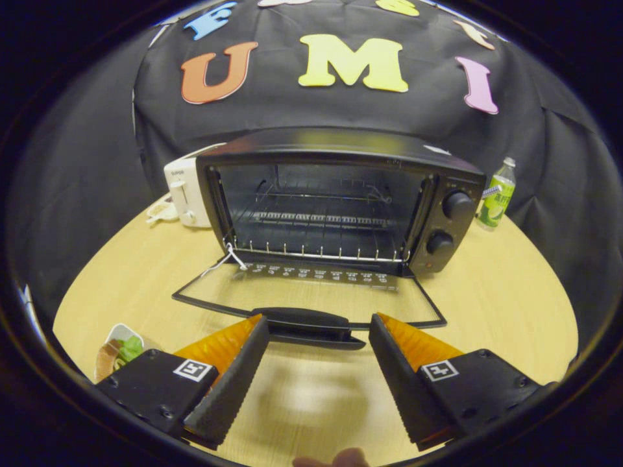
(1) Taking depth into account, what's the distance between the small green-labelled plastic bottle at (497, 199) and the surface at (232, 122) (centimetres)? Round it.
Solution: About 81 cm.
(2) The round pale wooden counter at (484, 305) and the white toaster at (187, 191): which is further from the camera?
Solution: the white toaster
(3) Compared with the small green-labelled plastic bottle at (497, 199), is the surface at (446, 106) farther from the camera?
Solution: yes
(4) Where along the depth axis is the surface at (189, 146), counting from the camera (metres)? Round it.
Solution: The depth is 0.61 m.
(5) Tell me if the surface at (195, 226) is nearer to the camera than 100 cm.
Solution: yes
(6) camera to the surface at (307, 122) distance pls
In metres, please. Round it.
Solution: The surface at (307, 122) sits about 0.58 m away.
